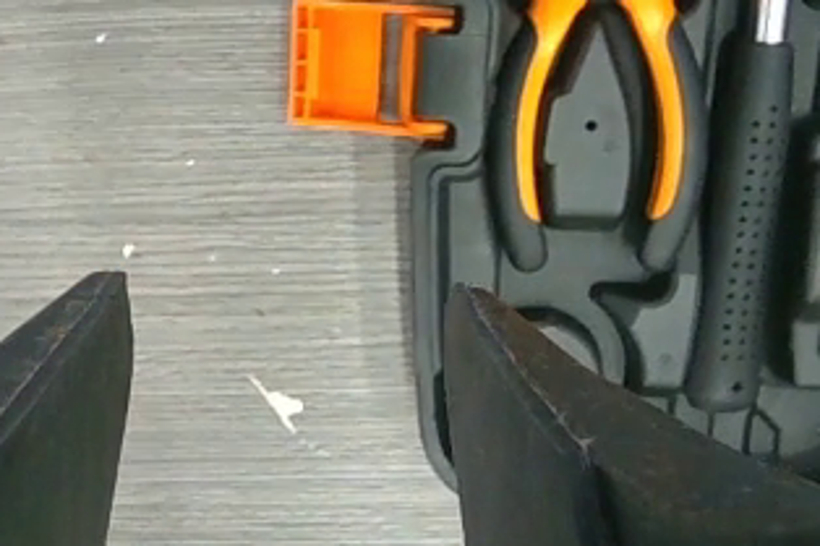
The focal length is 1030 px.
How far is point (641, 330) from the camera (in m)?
0.29
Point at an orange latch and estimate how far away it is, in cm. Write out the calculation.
Position in the image: (346, 87)
Endpoints: (365, 133), (375, 2)
Apparent size = √((375 - 365)² + (133 - 2)²) = 131 px
True size ≈ 3.7 cm
Depth = focal length × true size / apparent size = 1030 × 3.7 / 131 = 29.1 cm
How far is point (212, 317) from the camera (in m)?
0.32
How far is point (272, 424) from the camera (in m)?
0.33
